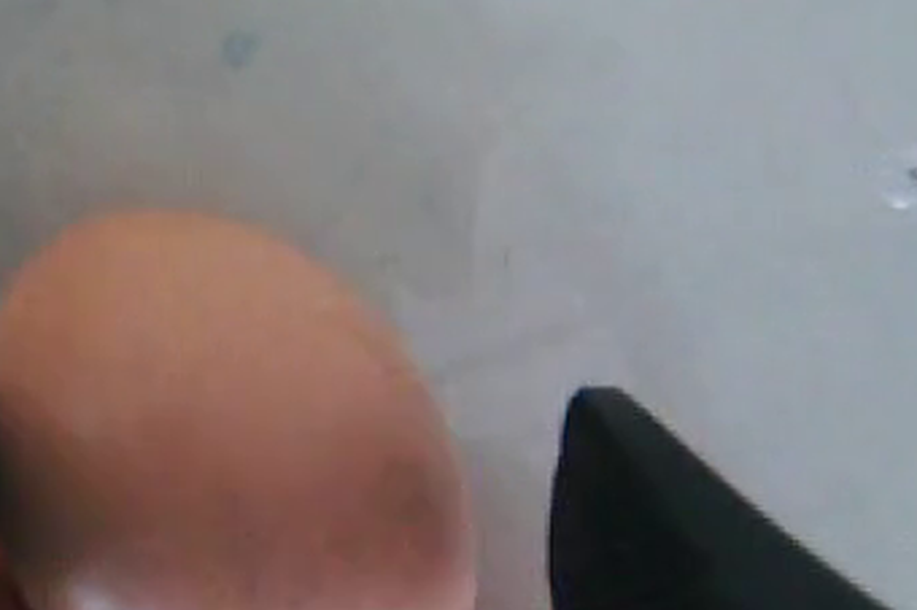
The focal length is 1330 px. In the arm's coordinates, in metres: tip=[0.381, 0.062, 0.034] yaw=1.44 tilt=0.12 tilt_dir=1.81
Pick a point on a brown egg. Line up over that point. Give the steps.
Brown egg: at (222, 489)
Where the gripper would land: (278, 481)
Offset right in the image ≈ -0.006 m
Offset up in the image ≈ 0.004 m
Image right, in the arm's axes = (cos(yaw), sin(yaw)) = (cos(1.44), sin(1.44)) = (0.130, 0.991)
Image up, in the arm's axes = (-sin(yaw), cos(yaw)) = (-0.991, 0.130)
Move = offset right × image right + offset up × image up = -0.006 × (0.130, 0.991) + 0.004 × (-0.991, 0.130) = (-0.005, -0.005) m
Target = tip + move = (0.381, 0.062) + (-0.005, -0.005) = (0.376, 0.057) m
Distance to move = √((-0.005)² + (-0.005)²) = 0.007 m
Already lined up (within 0.02 m)? 0.007 < 0.02, so yes
